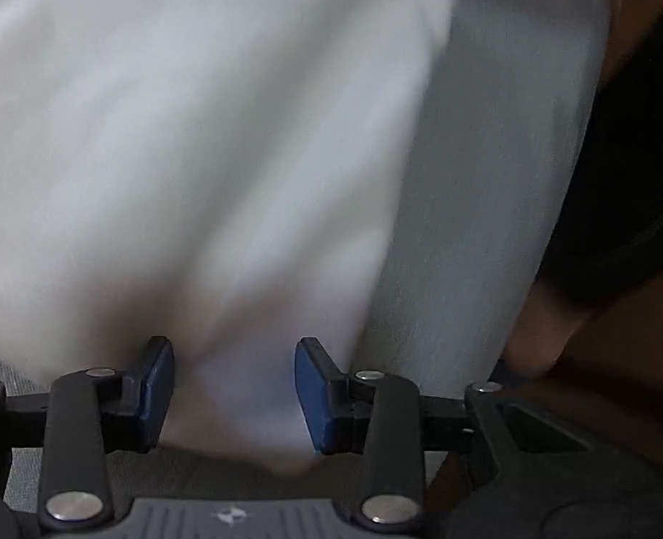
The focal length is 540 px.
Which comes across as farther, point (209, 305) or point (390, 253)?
point (390, 253)

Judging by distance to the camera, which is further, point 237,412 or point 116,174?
point 237,412

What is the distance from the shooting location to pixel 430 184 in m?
0.212

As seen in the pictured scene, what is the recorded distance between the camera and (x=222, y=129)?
13.9 centimetres

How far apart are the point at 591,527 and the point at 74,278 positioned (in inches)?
4.76

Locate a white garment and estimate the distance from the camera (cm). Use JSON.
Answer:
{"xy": [78, 98], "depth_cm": 13.0}

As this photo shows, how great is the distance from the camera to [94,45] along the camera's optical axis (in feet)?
0.437

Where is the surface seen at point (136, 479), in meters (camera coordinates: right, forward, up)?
(-0.064, 0.167, -0.074)

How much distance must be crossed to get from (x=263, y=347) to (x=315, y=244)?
3.2 cm

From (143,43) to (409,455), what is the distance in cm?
12.7

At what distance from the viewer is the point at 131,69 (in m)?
0.135

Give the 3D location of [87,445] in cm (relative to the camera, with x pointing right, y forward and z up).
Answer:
(-3.5, 7.1, -2.7)

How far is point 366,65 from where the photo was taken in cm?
16.1

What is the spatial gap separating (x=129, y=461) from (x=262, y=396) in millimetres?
58

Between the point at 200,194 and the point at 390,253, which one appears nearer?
the point at 200,194

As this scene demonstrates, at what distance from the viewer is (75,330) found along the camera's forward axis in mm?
125

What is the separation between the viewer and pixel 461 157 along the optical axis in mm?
220

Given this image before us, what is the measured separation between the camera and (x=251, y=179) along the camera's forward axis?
14.4 centimetres
